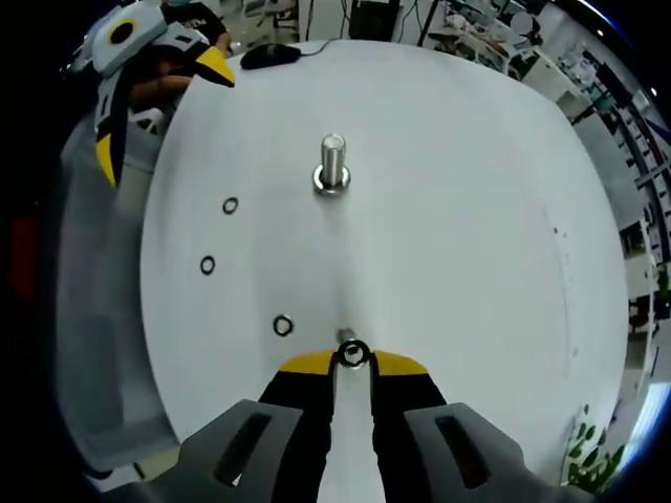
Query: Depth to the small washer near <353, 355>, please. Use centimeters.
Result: 12.5
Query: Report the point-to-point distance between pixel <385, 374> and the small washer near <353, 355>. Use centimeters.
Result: 4.8
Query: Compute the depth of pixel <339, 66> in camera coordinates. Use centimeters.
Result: 27.2
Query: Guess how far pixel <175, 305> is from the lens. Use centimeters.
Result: 17.9
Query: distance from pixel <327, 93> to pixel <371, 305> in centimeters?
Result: 28.0
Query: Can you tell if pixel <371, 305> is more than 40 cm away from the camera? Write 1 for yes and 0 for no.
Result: 0
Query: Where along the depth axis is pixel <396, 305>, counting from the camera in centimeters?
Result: 19.3
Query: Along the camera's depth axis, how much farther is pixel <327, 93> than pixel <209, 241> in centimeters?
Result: 5.5
